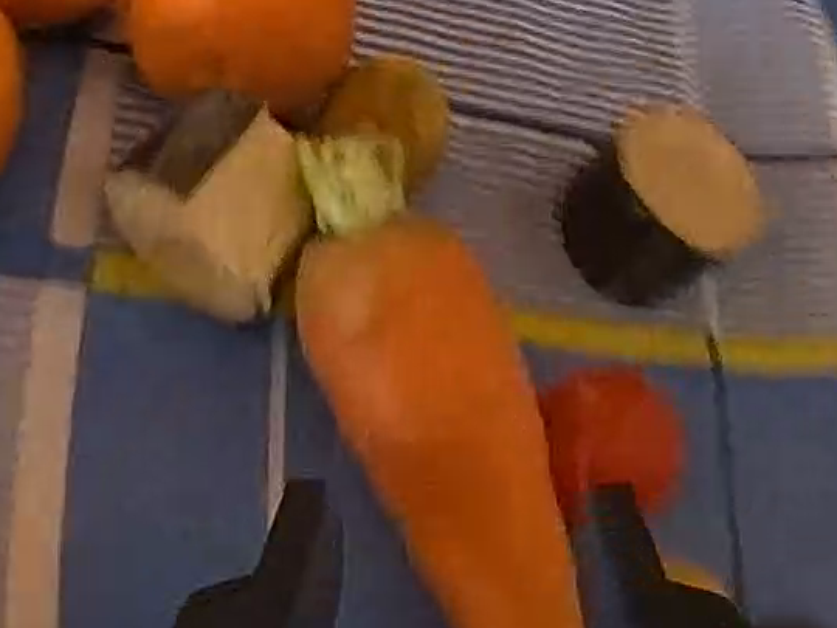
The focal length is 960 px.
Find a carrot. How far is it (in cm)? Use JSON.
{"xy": [414, 355], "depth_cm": 14.1}
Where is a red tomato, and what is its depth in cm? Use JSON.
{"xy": [613, 425], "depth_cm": 15.8}
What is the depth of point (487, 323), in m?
0.145
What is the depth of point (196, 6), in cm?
15.1
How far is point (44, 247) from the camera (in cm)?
15.4
